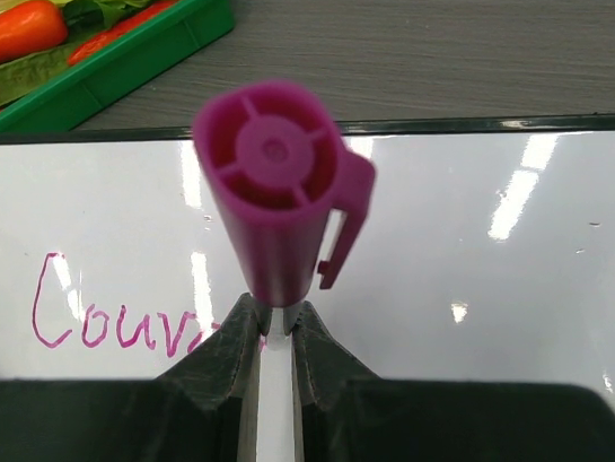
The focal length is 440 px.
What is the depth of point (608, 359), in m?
0.16
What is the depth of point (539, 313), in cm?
16.2
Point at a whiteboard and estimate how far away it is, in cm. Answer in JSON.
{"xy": [494, 267], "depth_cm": 16.5}
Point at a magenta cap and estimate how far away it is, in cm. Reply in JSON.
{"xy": [279, 166], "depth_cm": 5.5}
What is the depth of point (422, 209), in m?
0.17
